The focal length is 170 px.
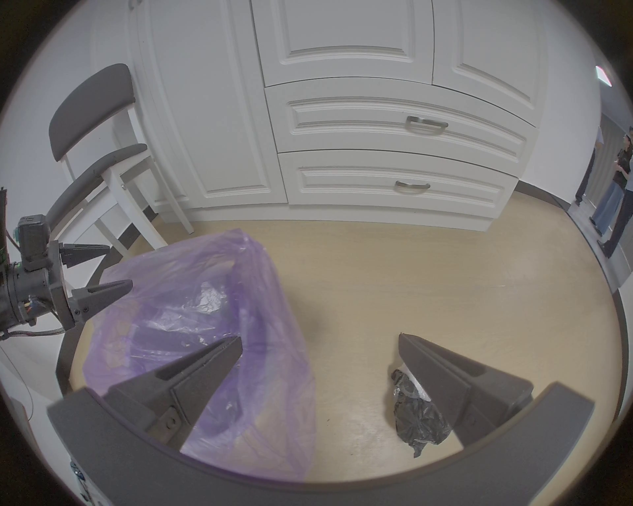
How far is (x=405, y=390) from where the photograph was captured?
0.753 feet

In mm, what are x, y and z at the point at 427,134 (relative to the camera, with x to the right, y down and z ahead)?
(282, -303, 332)

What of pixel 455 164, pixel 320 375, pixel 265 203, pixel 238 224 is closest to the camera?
pixel 320 375

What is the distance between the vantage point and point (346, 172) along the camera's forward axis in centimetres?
46.5

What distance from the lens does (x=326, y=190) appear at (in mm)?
522

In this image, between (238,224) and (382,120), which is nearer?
(382,120)

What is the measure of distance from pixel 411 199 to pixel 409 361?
0.534m

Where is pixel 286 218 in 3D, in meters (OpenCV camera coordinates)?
(-0.114, -0.137, 0.648)

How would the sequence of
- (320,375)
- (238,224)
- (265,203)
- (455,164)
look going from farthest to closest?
(238,224) → (265,203) → (455,164) → (320,375)

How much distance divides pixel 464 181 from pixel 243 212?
79.0 centimetres

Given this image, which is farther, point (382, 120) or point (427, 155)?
point (427, 155)

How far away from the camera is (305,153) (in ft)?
1.428

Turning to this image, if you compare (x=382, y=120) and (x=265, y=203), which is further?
(x=265, y=203)

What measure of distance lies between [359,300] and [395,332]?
118mm

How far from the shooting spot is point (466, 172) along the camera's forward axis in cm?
37.4

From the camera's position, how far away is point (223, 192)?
1.899 ft

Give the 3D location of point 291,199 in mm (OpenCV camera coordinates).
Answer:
(-82, -186, 564)

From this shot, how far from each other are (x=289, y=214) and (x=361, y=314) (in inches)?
17.00

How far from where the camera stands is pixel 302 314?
407 mm

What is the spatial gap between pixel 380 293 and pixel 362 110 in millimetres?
458

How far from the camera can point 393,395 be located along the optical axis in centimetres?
25.0

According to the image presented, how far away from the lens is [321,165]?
45.9 cm

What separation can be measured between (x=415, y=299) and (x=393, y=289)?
0.065m
